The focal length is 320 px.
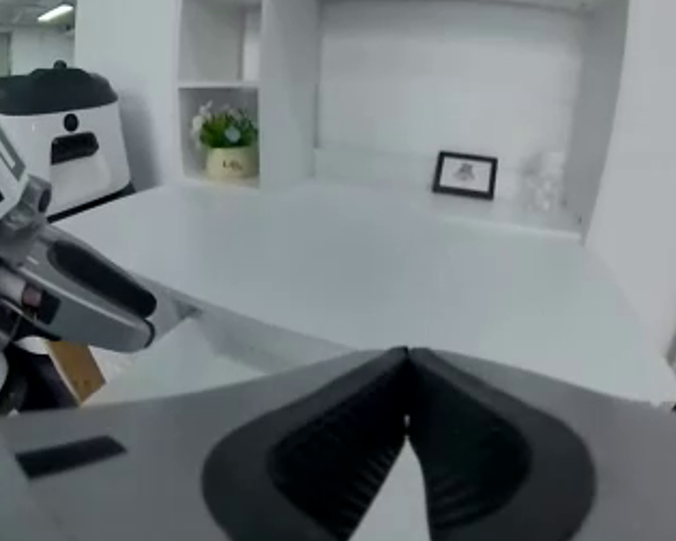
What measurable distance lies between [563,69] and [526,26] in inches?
5.43

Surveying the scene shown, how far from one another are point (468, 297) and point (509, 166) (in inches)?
19.03

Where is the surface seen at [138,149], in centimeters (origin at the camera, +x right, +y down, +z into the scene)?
(-83.3, -44.3, 120.9)

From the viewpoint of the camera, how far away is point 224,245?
1.721 ft

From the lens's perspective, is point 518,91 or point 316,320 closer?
point 316,320

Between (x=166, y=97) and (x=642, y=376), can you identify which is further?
(x=166, y=97)

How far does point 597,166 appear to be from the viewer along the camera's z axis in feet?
1.47

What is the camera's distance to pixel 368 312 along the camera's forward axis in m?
0.39

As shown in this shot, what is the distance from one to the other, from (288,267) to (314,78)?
0.57m

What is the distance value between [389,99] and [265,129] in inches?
12.82

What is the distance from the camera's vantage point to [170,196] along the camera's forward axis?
2.373 feet

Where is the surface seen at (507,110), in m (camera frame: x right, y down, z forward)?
(0.399, -0.375, 0.632)

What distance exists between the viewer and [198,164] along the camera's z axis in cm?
82.1

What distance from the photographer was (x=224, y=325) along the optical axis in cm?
50.5

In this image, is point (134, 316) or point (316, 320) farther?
point (316, 320)

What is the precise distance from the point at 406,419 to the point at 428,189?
0.71m

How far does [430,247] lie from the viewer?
526 mm

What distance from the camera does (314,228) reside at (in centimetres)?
58.7

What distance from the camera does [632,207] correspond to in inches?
23.99

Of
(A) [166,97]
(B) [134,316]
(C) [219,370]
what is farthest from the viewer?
(A) [166,97]

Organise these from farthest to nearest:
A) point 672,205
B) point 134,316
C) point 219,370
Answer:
point 672,205 > point 219,370 > point 134,316

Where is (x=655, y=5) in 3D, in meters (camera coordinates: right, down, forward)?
(0.709, -0.578, 0.340)

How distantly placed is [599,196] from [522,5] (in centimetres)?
49.1
